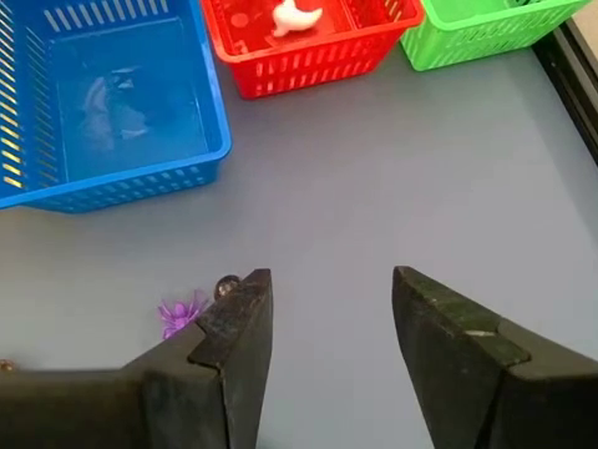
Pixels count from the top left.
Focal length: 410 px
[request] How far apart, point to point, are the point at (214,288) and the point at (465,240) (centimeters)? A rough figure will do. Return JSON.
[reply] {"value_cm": 15}
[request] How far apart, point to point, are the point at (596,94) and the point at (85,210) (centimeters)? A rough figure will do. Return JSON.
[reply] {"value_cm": 31}
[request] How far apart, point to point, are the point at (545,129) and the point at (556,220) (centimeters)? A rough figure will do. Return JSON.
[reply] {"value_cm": 6}
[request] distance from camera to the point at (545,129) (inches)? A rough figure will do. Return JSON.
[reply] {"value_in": 10}
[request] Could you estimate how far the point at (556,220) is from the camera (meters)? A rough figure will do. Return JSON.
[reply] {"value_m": 0.25}
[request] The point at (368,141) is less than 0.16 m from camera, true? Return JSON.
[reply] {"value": false}
